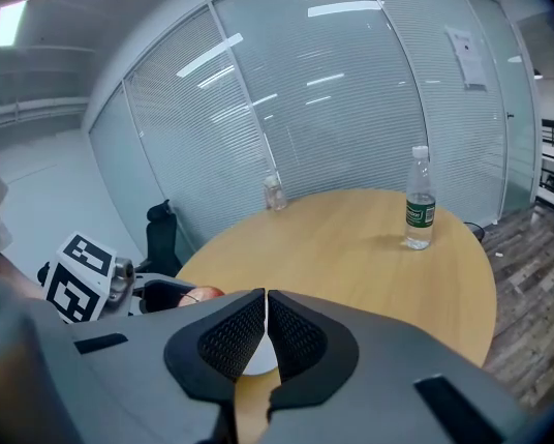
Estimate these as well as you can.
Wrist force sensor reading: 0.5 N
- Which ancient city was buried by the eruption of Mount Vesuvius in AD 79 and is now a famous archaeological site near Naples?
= Pompeii
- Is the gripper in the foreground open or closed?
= The gripper is closed or very nearly closed.
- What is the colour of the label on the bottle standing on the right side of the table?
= The label on the bottle is green.
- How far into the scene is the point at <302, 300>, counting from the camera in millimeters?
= 99
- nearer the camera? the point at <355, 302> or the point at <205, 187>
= point at <355, 302>
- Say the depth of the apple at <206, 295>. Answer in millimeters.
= 183
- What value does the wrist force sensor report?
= The wrist force sensor reports 0.5 N.
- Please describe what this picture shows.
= The picture shows a robotic gripper in front of a rounded table with bottles on it, in a room with large glass partitions and window blinds.
